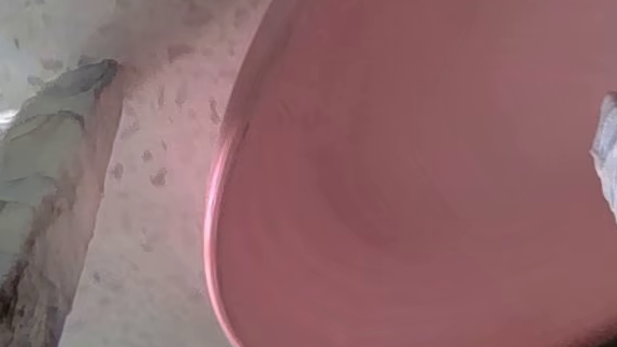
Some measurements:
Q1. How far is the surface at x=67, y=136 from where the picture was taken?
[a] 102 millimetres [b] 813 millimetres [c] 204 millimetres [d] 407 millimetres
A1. a

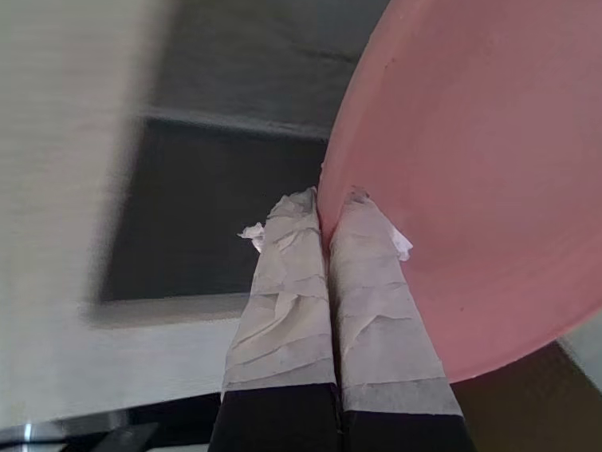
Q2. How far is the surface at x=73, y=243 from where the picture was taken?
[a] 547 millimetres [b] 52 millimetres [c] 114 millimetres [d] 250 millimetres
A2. d

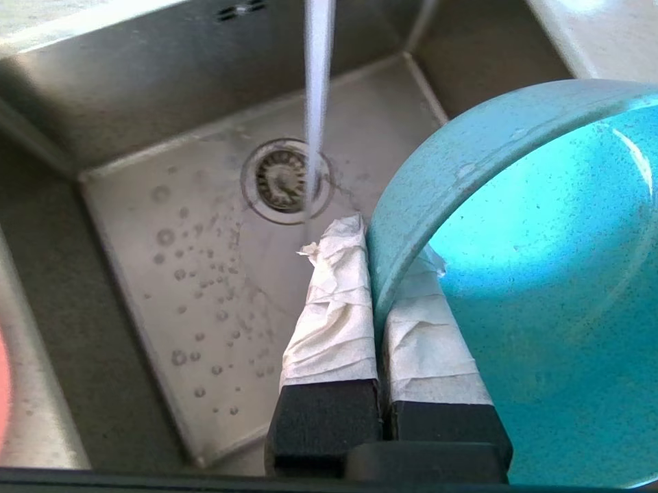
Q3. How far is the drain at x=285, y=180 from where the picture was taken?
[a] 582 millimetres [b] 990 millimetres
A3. a

